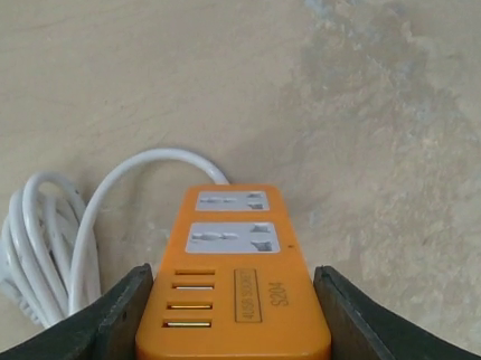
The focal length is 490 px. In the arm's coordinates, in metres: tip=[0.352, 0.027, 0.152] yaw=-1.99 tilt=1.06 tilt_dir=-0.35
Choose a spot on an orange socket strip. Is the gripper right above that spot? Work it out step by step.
Orange socket strip: pixel (234, 339)
Spot straight below the gripper: (235, 276)
Error right in the image ≈ 0.005 m
Error up in the image ≈ -0.016 m
Image right, in the arm's axes = (cos(yaw), sin(yaw)) = (cos(-1.99), sin(-1.99)) = (-0.407, -0.913)
Image up, in the arm's axes = (-sin(yaw), cos(yaw)) = (0.913, -0.407)
Move = error right × image right + error up × image up = 0.005 × (-0.407, -0.913) + (-0.016) × (0.913, -0.407) = (-0.017, 0.002) m
Goal = tip + move = (0.352, 0.027) + (-0.017, 0.002) = (0.335, 0.029) m
Distance to move = √((-0.017)² + 0.002²) = 0.017 m
Lined up (within 0.02 m)? 0.017 < 0.02, so yes
